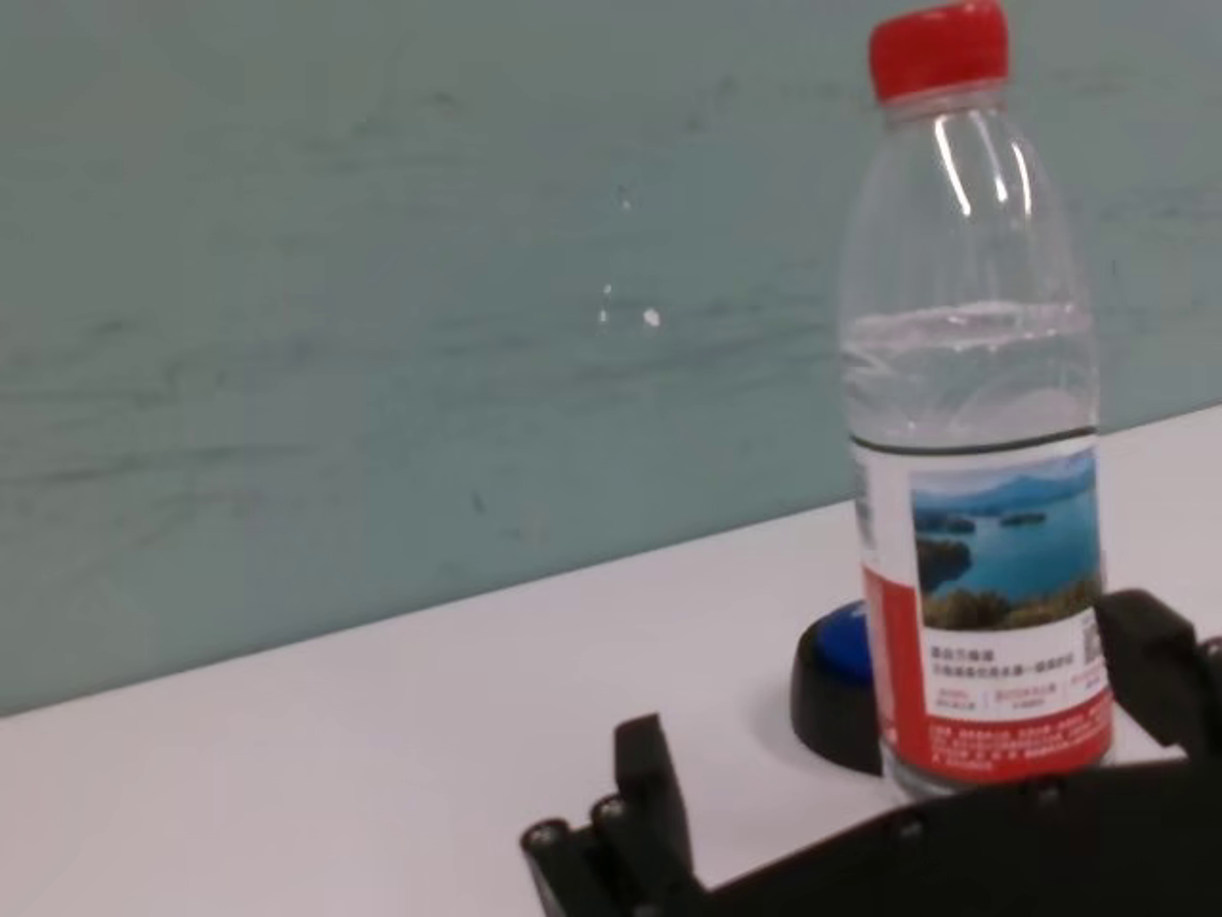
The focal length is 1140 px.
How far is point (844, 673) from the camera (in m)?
0.374
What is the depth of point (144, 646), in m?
0.535
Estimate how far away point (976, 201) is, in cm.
27.2
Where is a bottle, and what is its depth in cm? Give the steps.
Pixel: (969, 367)
Edges: (846, 409), (1096, 383)
Span in the image = √((1096 - 846)² + (409 - 383)²) = 251 px
Real span ≈ 5.9 cm
Depth = focal length · real span / span in the image = 1140 · 5.9 / 251 = 26.8 cm
